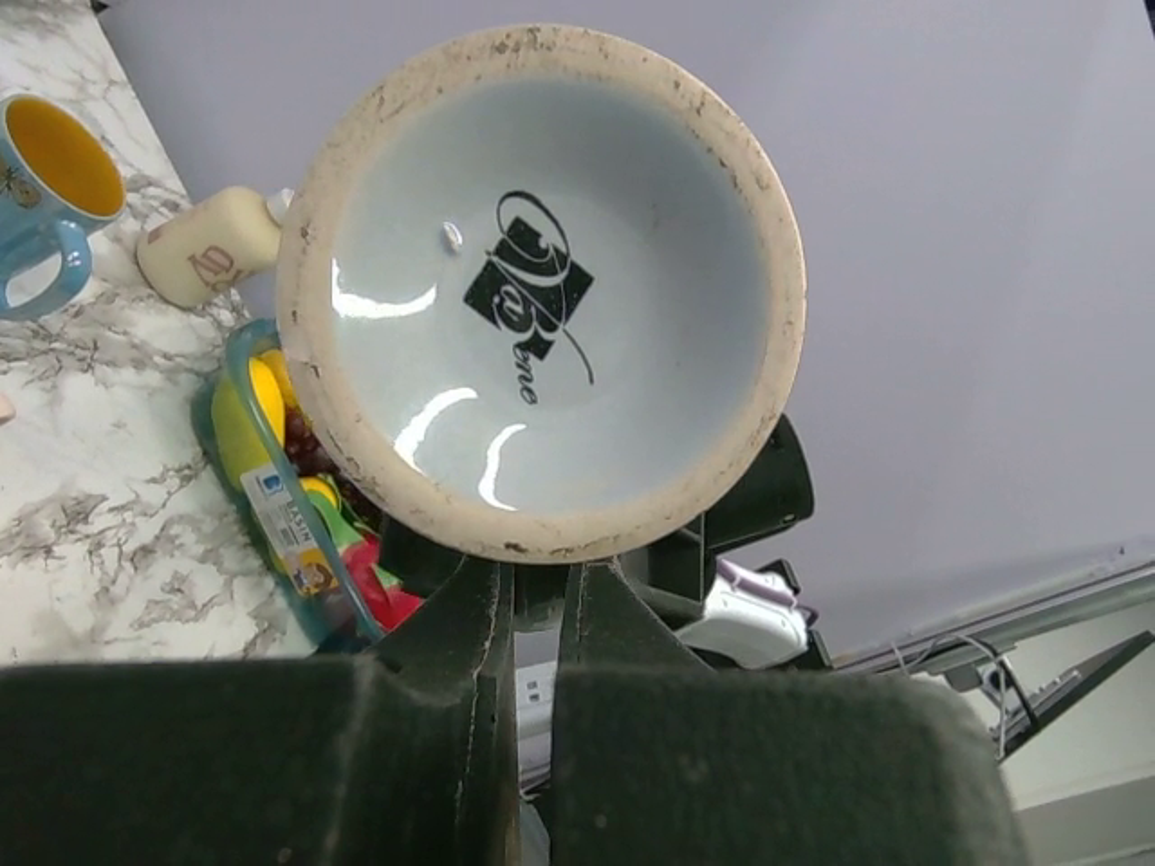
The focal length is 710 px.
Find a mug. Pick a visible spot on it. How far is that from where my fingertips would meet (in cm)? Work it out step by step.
Where the fingertips would meet: pixel (551, 531), depth ≈ 14.9 cm
Mug: pixel (65, 202), depth ≈ 44.2 cm
Forward = object depth - fingertip depth = 44.2 - 14.9 = 29.3 cm
Right of the fingertips ≈ -32.1 cm
Down from the fingertips ≈ -17.0 cm
Straight-line distance = √(forward² + right² + down²) = √(29.3² + (-32.1)² + (-17.0)²) = 46.7 cm
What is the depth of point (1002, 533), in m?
0.796
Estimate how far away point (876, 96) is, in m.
0.713
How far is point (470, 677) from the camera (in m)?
0.068
